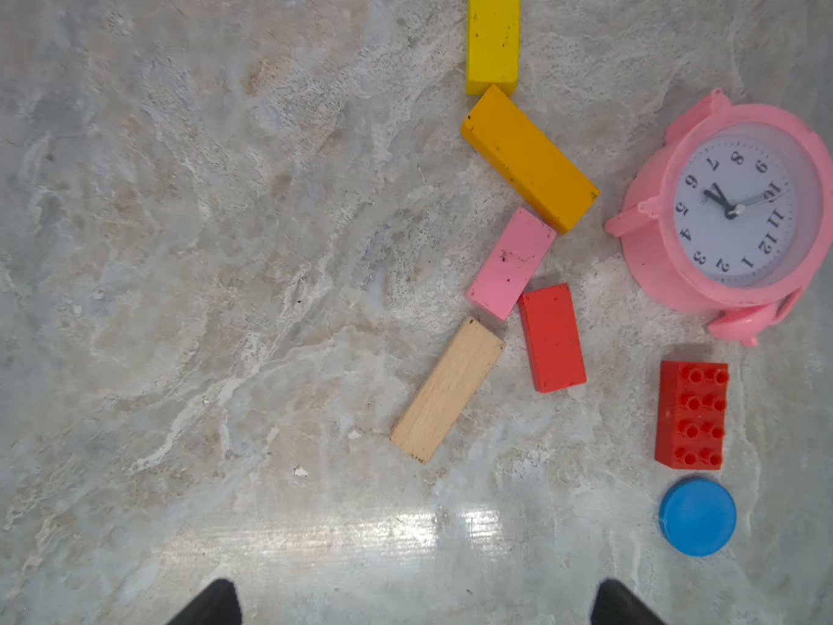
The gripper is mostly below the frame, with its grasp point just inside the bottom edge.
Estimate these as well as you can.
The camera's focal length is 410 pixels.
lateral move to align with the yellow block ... Right 4.3 centimeters.
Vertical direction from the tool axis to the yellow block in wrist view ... Up.
